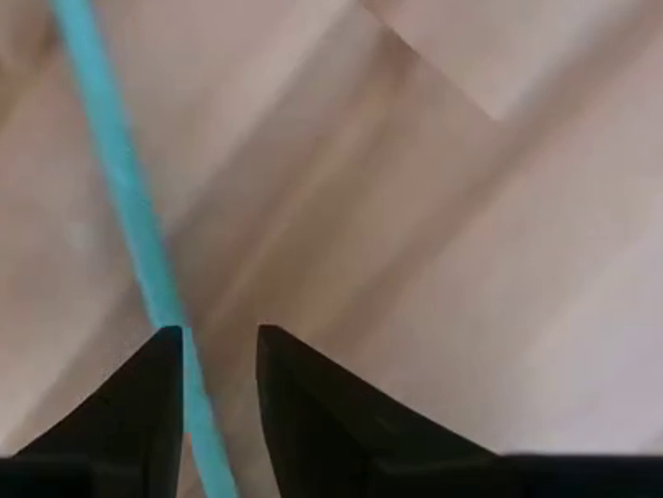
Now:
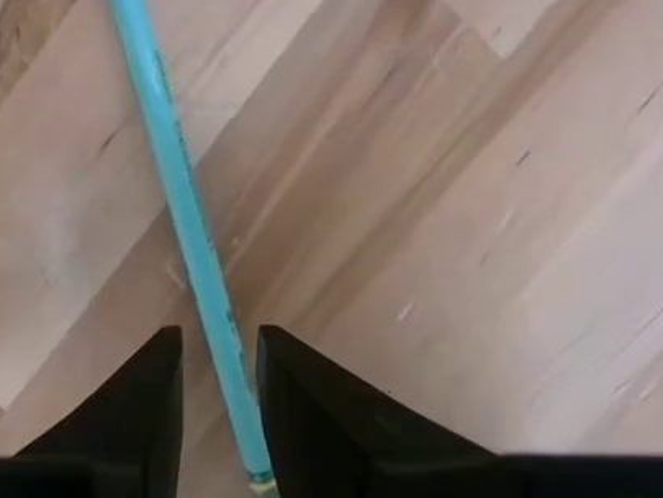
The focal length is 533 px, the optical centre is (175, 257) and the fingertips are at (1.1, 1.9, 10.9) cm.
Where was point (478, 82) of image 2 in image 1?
[472, 144]
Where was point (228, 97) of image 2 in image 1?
[199, 163]
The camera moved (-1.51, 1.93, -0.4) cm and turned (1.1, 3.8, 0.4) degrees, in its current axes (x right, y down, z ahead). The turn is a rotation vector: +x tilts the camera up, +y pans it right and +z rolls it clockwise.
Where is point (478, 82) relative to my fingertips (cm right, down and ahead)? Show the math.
Same point in image 1: (472, 144)
Lens distortion: small
Without the rotation = (472, 144) rotated by (-1.1, -3.8, -0.4) degrees = (426, 156)
Disparity in y = 156 - 82 = 74 px
Pixels from centre = 156 - 257 = -101 px
Depth = (focal length × move down - pixels from centre × move ahead) / disparity = (533 × 1.93 - (-101) × (-0.4)) / 74 = (1028.69 - 40.4) / 74 = 988.29 / 74 = 13.4 cm
Right of the camera = (x - centre x) × depth / focal length = (478 - 175) × 13.4 / 533 = 7.6 cm
Down from the camera = (y - centre y) × depth / focal length = (82 - 257) × 13.4 / 533 = -4.4 cm
Offset = (right, down, depth) - fingertips = (7.6, -4.4, 13.4) - (1.1, 1.9, 10.9) = (6.5, -6.3, 2.5) cm
Would closing now pinch that exact spot? no
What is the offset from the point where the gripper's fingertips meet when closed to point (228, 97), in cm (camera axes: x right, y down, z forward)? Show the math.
Same point in image 1: (199, 163)
Lens distortion: small
Without the rotation = (199, 163) rotated by (-1.1, -3.8, -0.4) degrees = (163, 174)
Disparity in y = 174 - 97 = 77 px
Pixels from centre = 174 - 257 = -83 px
Depth = (focal length × move down - pixels from centre × move ahead) / disparity = (533 × 1.93 - (-83) × (-0.4)) / 77 = (1028.69 - 33.2) / 77 = 995.49 / 77 = 12.9 cm
Right of the camera = (x - centre x) × depth / focal length = (228 - 175) × 12.9 / 533 = 1.3 cm
Down from the camera = (y - centre y) × depth / focal length = (97 - 257) × 12.9 / 533 = -3.9 cm
Offset = (right, down, depth) - fingertips = (1.3, -3.9, 12.9) - (1.1, 1.9, 10.9) = (0.2, -5.8, 2.0) cm
Would closing now pinch that exact spot? no
